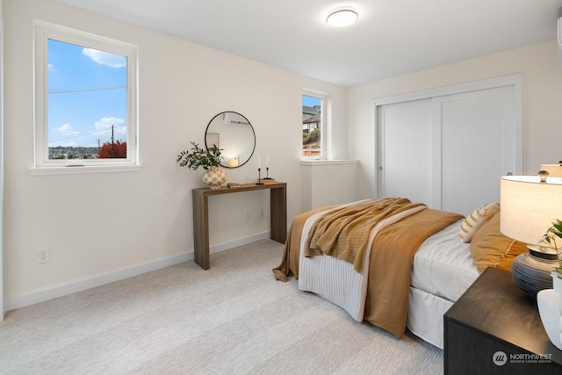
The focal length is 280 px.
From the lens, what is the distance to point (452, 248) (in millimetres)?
1800

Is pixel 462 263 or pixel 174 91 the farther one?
pixel 174 91

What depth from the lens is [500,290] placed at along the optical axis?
1.20 m

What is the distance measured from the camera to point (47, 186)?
89.4 inches

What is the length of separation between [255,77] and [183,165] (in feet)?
5.02

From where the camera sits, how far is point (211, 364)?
62.3 inches

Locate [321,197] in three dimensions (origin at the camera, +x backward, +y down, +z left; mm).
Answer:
(-4340, 149, -629)

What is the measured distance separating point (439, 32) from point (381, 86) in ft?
5.65

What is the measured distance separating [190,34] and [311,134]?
2.38 metres

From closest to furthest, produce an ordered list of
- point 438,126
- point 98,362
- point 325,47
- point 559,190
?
1. point 559,190
2. point 98,362
3. point 325,47
4. point 438,126

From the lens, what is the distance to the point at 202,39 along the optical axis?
2.97 m

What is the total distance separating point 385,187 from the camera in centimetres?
476

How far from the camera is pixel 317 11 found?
2.41 meters

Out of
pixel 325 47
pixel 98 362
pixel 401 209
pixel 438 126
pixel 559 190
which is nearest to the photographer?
pixel 559 190

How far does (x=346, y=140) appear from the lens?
16.8ft

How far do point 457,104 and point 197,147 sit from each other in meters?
3.46

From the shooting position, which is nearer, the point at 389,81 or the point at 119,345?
the point at 119,345

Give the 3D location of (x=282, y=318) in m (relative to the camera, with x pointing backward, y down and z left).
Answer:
(-2.02, 0.94, -0.01)

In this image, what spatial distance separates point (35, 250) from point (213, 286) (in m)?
1.43

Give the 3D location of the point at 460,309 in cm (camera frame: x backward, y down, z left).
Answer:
(-106, 46, -68)

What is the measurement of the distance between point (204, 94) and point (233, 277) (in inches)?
79.6

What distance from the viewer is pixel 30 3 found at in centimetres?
215

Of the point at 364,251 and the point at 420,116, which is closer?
the point at 364,251
